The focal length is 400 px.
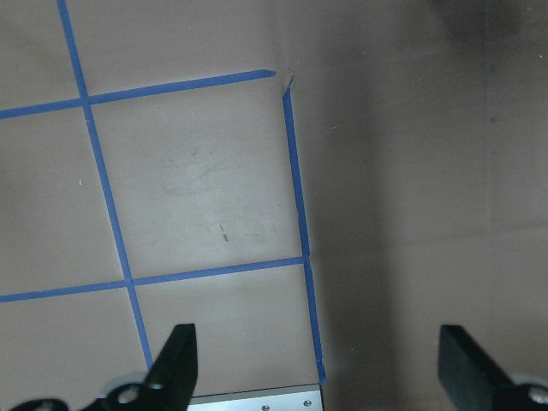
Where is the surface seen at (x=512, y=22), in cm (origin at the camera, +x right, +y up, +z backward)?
(27.3, 21.3, -45.7)

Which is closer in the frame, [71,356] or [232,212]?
[232,212]

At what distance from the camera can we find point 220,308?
54.4 cm

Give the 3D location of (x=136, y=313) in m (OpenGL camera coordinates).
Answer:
(-0.192, -0.147, -0.546)

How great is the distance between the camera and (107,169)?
0.498 m

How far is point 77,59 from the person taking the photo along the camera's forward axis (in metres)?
0.467

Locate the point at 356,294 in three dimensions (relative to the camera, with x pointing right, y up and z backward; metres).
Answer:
(0.109, -0.118, -0.539)

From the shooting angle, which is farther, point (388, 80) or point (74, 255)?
point (74, 255)

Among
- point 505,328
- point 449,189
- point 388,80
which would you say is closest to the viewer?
point 388,80

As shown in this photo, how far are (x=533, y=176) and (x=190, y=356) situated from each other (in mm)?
514

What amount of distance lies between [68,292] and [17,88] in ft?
0.877

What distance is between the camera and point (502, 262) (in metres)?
0.528

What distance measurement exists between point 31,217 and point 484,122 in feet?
1.914

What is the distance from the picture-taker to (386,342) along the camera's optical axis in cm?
55.7

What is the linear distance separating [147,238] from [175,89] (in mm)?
193

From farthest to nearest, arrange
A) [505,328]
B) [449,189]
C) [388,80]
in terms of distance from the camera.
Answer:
[505,328] → [449,189] → [388,80]

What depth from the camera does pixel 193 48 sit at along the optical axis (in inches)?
18.24

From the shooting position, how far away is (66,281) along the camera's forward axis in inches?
21.06

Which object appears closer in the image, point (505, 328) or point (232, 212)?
point (232, 212)

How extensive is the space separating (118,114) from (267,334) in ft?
1.143

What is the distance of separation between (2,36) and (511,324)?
0.746 metres

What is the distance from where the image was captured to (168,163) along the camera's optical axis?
0.496 meters

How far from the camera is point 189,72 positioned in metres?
0.470
